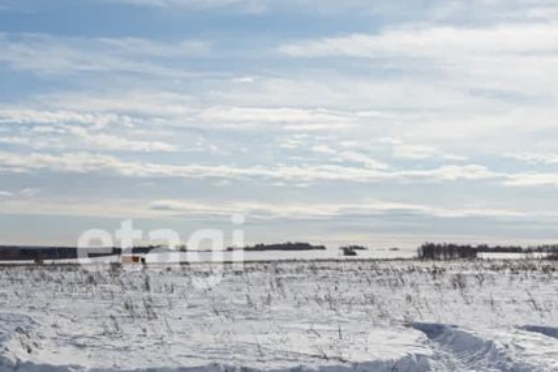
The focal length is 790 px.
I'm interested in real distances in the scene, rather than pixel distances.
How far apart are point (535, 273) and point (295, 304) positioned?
21310mm

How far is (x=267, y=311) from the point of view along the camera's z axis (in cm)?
1911

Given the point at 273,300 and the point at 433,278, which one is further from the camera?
the point at 433,278

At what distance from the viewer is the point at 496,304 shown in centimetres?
2141

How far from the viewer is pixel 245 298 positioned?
23493 millimetres

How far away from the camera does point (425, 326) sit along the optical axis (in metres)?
16.1

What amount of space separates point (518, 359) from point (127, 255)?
192 ft

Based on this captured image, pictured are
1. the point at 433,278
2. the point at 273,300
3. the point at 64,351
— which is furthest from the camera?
the point at 433,278

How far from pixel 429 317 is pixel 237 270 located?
27.8 m

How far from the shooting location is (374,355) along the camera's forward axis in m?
12.0

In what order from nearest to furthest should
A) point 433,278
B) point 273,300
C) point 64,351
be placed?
1. point 64,351
2. point 273,300
3. point 433,278

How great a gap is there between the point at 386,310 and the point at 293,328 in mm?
4914

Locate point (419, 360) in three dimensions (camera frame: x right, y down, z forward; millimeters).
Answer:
(2057, 2618, 11984)

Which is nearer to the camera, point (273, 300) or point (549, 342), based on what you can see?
point (549, 342)

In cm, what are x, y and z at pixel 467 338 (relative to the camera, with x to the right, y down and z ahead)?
(323, 268, 1414)

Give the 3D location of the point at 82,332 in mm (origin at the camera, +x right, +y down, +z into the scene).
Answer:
(-3779, 2822, 14717)

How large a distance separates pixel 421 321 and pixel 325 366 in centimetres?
611

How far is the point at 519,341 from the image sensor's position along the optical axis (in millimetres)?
13616

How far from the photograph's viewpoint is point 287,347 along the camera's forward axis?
1279 centimetres

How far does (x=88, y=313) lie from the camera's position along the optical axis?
60.7ft

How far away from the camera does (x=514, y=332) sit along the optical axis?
49.7ft

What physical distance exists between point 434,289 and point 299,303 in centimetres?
769
